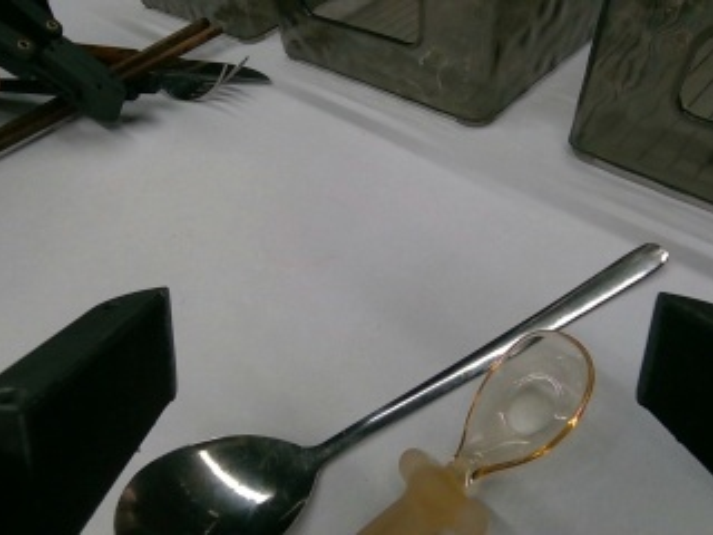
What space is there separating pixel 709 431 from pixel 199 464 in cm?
11.3

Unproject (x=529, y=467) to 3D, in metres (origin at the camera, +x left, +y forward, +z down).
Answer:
(-0.047, 0.130, 0.054)

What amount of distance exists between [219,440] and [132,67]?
0.261m

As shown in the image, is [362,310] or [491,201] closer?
[362,310]

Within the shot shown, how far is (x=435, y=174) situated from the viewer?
0.691 ft

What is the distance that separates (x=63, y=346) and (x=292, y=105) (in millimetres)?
218

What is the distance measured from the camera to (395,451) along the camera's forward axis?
13.7cm

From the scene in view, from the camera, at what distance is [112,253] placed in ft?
0.683

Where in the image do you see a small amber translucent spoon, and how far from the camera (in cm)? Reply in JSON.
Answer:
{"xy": [518, 406], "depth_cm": 13.8}

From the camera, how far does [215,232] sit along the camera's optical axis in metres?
0.207

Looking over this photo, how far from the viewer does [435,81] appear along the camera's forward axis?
0.749ft

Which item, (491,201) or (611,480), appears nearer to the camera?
(611,480)

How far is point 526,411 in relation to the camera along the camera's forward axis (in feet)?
0.447

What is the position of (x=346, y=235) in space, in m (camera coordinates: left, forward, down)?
(0.004, 0.195, -0.013)

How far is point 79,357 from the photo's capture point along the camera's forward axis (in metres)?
0.066

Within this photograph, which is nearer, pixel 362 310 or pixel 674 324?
pixel 674 324

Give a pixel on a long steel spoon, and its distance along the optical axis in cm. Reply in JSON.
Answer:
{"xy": [366, 420], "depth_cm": 14.4}

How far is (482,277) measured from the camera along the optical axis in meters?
0.172

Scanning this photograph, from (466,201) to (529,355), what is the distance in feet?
0.241
